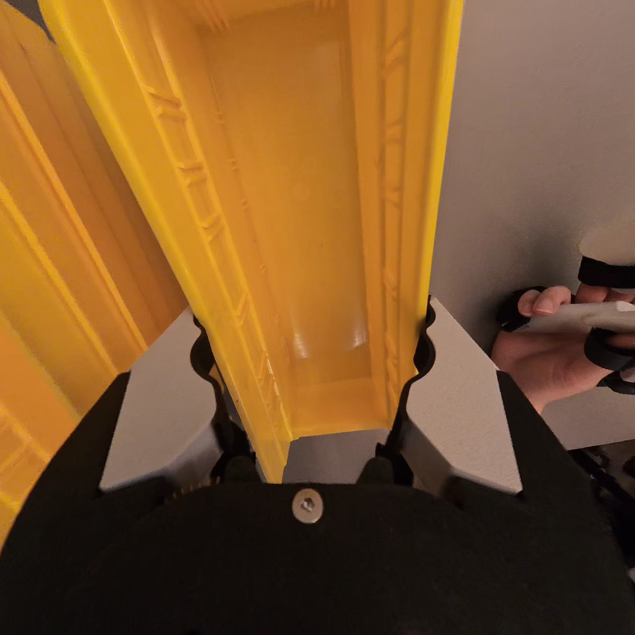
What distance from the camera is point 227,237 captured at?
0.140 m

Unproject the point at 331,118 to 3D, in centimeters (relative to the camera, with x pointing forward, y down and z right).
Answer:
(16.3, -12.0, 0.8)

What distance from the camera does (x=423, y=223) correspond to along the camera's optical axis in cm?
10.2

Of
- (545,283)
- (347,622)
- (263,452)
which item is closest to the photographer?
(347,622)

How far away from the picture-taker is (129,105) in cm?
8.4

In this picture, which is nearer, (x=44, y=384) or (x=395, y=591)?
(x=395, y=591)

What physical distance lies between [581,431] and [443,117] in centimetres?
49.8

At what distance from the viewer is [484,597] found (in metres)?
0.040

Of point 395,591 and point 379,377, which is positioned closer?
point 395,591

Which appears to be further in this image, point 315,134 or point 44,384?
point 44,384

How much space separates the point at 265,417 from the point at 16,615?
13.0cm

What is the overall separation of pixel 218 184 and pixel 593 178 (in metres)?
0.306

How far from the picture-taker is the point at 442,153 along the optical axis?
0.091 m

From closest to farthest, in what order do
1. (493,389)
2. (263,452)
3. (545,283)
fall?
1. (493,389)
2. (263,452)
3. (545,283)

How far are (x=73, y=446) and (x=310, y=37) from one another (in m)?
0.204

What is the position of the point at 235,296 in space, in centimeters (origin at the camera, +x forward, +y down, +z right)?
(14.0, -1.1, -4.3)

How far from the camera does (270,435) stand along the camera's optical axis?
0.176m

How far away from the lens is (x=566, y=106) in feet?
0.685

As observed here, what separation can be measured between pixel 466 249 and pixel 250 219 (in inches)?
7.69

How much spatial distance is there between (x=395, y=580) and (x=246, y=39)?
0.718 ft

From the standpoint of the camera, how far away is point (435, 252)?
0.816 ft

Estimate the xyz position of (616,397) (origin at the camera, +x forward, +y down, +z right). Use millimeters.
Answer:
(357, 105, 392)

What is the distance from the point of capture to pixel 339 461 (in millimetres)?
362
